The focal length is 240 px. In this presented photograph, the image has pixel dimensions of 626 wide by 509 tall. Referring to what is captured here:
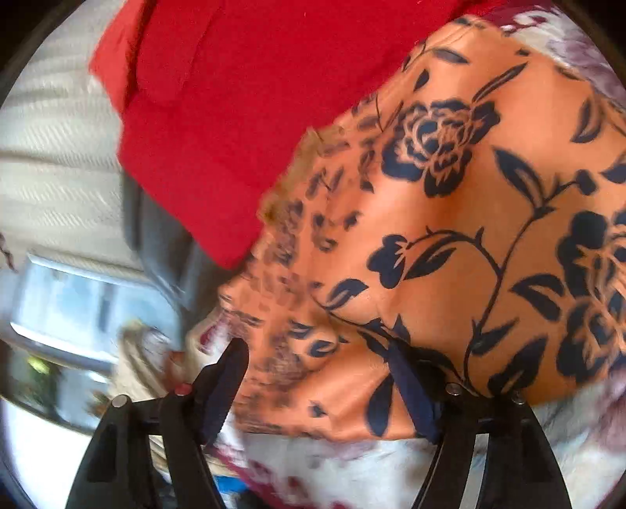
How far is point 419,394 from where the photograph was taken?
0.239ft

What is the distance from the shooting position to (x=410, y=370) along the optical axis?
83 mm

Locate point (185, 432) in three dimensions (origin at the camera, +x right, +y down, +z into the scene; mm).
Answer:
(-38, 49, 52)

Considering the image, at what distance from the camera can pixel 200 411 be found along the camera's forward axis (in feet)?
0.212

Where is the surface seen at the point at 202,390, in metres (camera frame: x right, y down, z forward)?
(-0.041, 0.045, 0.073)

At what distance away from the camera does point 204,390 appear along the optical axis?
7.4cm

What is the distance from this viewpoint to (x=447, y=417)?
0.058 metres

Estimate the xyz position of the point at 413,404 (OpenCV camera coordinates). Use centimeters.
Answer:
(3.8, 5.1, 7.5)

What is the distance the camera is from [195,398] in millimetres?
68

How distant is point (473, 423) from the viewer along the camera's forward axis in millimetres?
51

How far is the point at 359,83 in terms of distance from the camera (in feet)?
0.769

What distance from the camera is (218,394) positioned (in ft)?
0.255
